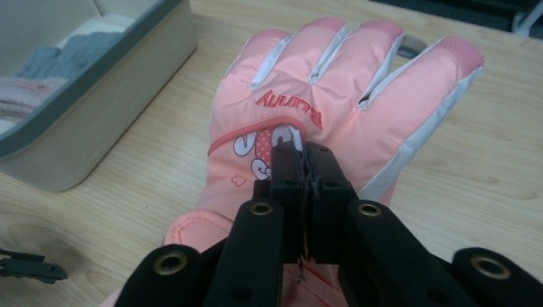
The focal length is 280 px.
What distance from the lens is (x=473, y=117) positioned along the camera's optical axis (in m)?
0.301

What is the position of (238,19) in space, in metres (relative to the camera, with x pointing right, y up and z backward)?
(-0.046, 0.191, -0.396)

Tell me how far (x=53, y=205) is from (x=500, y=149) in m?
0.433

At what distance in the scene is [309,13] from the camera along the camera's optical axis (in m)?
0.405

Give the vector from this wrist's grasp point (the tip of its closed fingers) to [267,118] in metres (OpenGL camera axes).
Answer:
(-0.011, 0.023, -0.021)

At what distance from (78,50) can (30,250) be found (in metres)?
0.225

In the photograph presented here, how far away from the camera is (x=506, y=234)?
9.22 inches

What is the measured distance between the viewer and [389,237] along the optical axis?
0.061m

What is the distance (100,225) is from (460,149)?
1.143 feet

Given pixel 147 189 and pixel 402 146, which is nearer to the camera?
pixel 402 146

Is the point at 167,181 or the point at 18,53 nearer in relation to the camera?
the point at 167,181

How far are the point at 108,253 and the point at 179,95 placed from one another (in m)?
0.178

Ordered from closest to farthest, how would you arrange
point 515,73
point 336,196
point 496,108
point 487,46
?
point 336,196 → point 496,108 → point 515,73 → point 487,46

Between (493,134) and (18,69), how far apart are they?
54.3cm

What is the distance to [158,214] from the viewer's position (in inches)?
9.66

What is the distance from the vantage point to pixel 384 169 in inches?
4.61

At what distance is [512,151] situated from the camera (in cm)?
27.8

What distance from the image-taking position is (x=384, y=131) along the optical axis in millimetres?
118

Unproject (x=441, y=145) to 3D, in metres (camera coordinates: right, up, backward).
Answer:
(0.173, 0.008, -0.282)

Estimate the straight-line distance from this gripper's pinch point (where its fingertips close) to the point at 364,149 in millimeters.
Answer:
34

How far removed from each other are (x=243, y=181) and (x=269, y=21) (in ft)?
1.088

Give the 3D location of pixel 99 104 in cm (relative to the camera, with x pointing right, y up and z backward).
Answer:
(-15.0, 4.3, -24.1)

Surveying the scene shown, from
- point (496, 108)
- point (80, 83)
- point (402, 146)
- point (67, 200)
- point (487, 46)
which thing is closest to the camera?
point (402, 146)

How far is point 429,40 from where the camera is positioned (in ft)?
1.216

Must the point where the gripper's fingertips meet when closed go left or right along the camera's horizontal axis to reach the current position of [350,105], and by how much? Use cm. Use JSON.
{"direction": "right", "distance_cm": 2.8}

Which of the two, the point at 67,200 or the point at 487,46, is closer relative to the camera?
the point at 67,200

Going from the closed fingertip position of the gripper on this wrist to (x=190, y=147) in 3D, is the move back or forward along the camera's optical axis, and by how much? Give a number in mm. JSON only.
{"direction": "forward", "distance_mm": 170}
